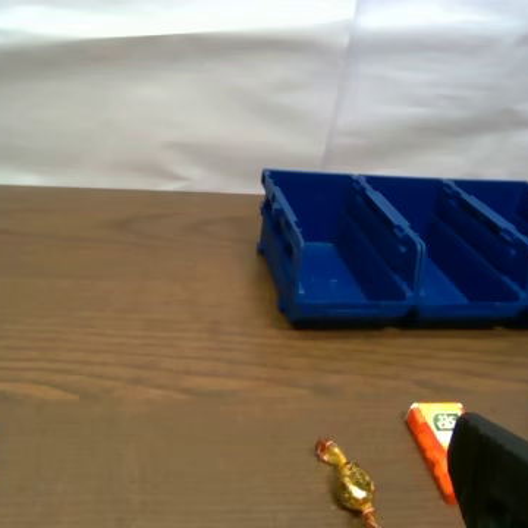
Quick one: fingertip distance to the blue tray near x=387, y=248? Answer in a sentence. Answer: The Euclidean distance from the gripper fingertips to the blue tray near x=387, y=248 is 342 millimetres.
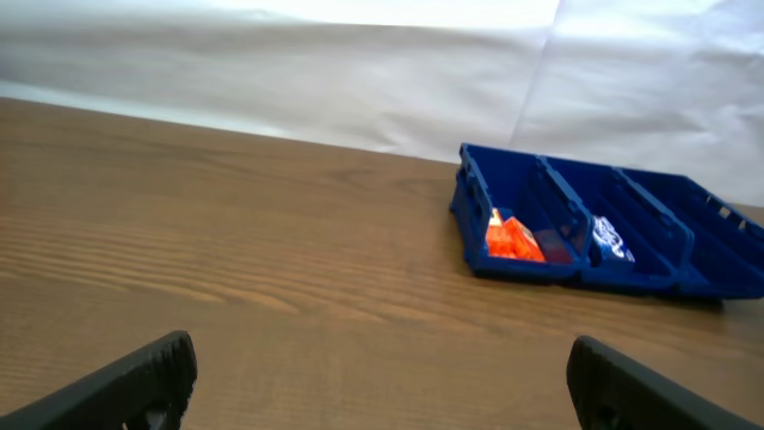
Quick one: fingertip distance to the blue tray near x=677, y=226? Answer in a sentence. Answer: The Euclidean distance from the gripper fingertips to the blue tray near x=677, y=226 is 398 millimetres.
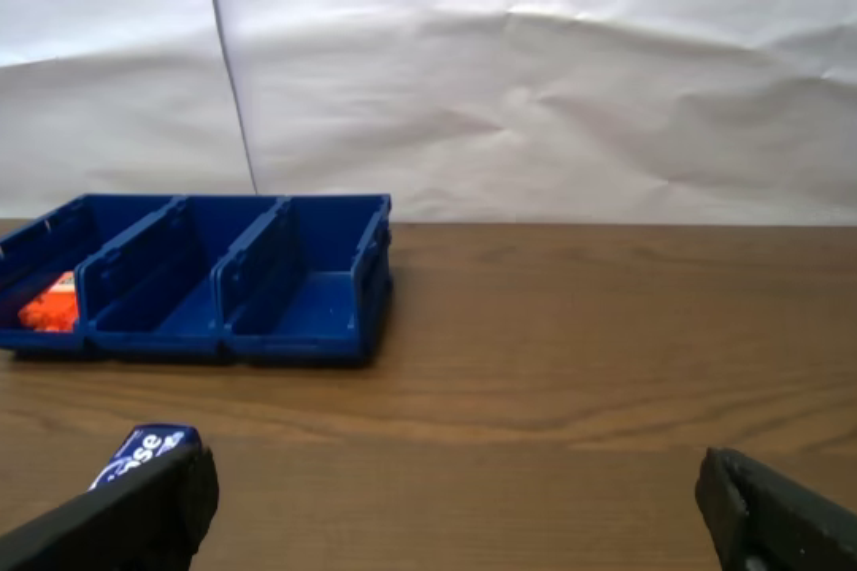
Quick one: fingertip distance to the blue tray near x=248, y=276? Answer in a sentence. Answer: The Euclidean distance from the gripper fingertips to the blue tray near x=248, y=276 is 329 millimetres.
